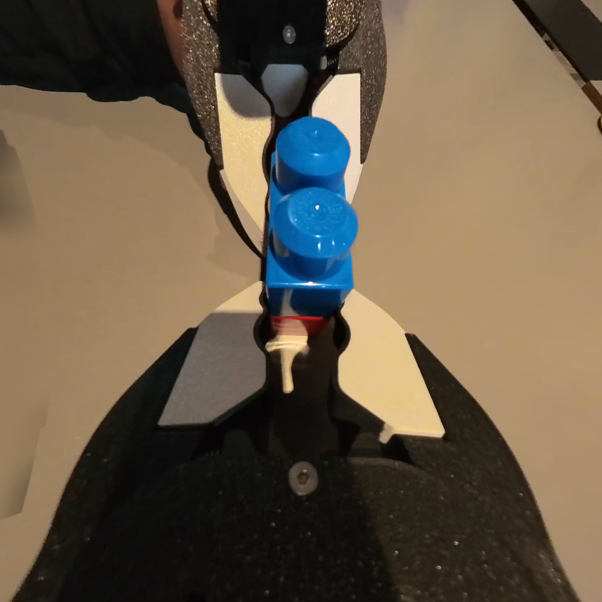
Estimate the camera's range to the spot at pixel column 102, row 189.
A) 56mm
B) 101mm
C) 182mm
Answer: C)
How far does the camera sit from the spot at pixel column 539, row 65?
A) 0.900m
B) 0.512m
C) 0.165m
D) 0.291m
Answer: D)
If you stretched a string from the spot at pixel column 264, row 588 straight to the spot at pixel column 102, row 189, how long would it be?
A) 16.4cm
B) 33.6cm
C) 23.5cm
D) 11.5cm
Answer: C)
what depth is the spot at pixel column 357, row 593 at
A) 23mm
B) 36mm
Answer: B)
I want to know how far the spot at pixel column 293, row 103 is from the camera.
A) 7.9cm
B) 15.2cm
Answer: B)
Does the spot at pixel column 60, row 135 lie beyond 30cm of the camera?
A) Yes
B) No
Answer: B)
